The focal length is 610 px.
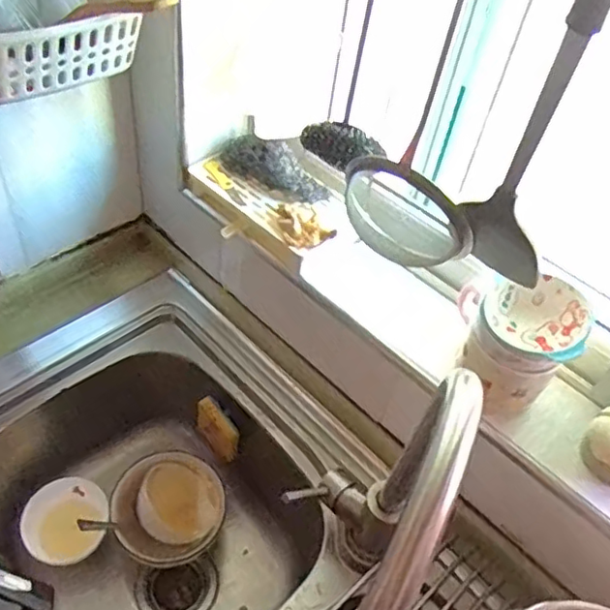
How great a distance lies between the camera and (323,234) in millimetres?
687

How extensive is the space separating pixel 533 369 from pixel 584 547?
211mm

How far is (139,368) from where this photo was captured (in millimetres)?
832

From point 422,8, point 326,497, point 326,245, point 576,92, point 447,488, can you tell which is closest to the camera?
point 447,488

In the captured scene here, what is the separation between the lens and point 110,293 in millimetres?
876

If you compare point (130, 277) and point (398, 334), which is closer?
point (398, 334)

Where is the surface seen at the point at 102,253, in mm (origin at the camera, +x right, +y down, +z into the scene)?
(-303, -78, 886)

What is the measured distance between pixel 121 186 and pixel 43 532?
0.528 metres

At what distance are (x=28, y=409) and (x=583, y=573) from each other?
0.657 m

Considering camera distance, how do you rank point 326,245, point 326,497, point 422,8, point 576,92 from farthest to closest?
point 326,245 > point 326,497 > point 422,8 > point 576,92

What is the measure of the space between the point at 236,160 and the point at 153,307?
0.258 m

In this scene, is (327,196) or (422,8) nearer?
(422,8)

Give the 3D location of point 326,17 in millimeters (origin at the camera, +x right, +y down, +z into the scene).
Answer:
(24, -315, 655)

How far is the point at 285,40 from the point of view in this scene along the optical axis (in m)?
0.670

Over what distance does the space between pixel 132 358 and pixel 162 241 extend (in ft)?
0.662

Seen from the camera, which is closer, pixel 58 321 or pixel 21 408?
pixel 21 408

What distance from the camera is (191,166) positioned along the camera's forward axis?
0.781 m

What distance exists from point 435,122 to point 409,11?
15.4 centimetres

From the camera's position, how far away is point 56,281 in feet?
2.771

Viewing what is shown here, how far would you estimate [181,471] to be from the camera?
2.816 feet

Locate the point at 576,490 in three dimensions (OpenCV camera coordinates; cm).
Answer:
(25.1, 17.1, 58.5)

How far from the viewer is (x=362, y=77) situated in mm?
585

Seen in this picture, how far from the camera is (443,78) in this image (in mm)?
620
